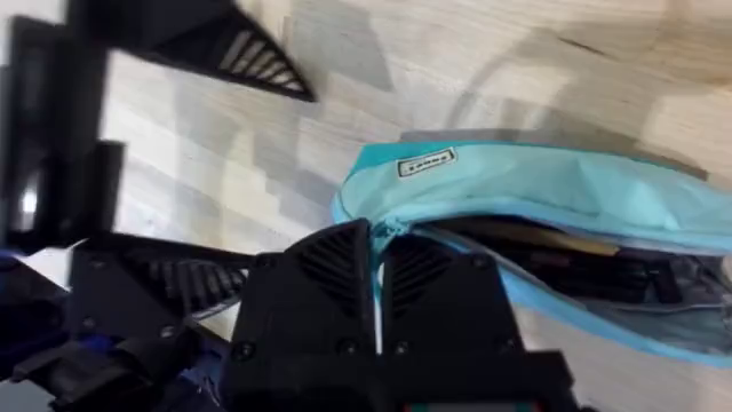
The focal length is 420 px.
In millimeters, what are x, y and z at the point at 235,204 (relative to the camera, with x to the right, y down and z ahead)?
(-131, 4, 403)

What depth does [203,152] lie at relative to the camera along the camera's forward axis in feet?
1.317

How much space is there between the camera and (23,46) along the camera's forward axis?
0.535ft

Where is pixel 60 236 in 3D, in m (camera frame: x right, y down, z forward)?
(-0.146, 0.017, 0.196)

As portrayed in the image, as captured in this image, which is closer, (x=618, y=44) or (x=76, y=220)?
(x=76, y=220)

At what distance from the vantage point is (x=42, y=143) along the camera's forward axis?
177 millimetres

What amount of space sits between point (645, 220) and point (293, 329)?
0.626ft

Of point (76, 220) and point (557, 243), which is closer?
point (76, 220)

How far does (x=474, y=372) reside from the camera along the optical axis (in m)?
0.101

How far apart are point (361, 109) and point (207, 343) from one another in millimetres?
308

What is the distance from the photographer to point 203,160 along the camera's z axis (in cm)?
40.4

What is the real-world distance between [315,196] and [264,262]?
0.735 ft

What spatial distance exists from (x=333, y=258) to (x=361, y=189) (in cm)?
8.5

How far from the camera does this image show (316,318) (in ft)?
0.401

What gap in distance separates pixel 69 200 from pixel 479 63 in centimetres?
25.7

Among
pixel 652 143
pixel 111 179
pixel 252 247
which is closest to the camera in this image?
pixel 111 179

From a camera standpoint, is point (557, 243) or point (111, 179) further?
point (557, 243)

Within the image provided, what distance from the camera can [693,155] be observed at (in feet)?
0.858

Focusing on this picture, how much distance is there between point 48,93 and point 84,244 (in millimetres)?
73

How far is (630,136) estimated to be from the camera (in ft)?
0.891

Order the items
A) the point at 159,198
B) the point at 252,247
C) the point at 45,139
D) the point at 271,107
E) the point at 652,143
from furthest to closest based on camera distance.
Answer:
the point at 159,198 → the point at 252,247 → the point at 271,107 → the point at 652,143 → the point at 45,139

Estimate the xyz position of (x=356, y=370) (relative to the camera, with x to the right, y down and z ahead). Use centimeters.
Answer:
(-0.4, 4.1, 10.2)

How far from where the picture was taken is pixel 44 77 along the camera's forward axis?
16.8 centimetres
